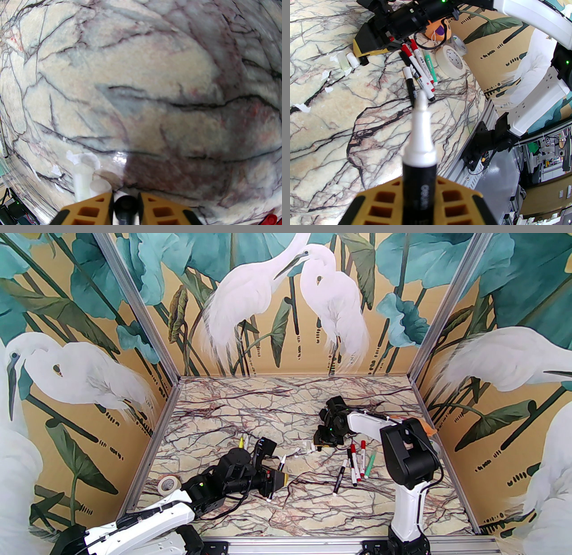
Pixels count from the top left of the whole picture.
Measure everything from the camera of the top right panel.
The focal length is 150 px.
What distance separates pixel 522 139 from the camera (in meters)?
0.613

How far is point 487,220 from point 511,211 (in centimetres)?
85.8

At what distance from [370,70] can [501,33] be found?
1.864 feet

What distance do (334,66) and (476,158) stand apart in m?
0.425

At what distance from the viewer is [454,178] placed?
32.6 cm

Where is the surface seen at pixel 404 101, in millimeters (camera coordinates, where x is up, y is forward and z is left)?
(13, 312, 29)

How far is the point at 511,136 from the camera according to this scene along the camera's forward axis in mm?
320

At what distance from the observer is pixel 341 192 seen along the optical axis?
0.170 meters

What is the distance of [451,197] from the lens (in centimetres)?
6.8

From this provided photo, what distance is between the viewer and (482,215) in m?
0.044

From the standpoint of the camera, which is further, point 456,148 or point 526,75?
point 526,75

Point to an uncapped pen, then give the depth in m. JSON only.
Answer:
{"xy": [420, 136], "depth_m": 0.052}

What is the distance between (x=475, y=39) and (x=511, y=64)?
0.667ft

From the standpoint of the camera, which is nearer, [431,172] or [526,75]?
[431,172]

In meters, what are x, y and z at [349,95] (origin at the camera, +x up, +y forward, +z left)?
(0.023, 0.238, 0.120)

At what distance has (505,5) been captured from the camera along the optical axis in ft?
0.465

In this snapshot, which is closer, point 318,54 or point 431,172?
point 431,172

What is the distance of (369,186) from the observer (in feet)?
0.668
